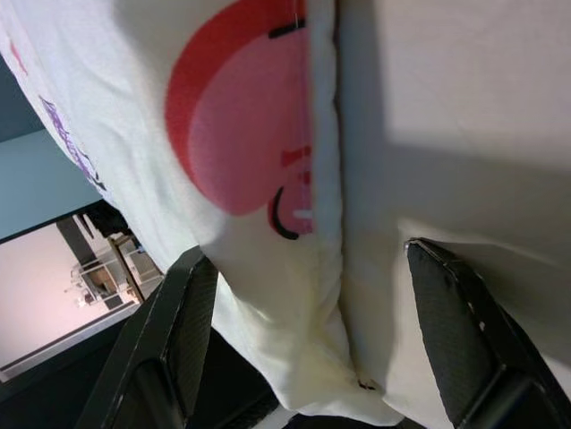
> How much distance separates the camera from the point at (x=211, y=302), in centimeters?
Around 10cm.
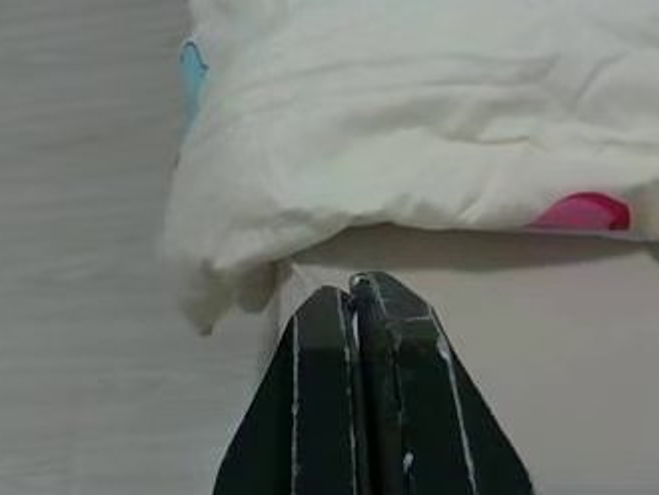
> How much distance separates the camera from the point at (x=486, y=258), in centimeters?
Around 42cm.
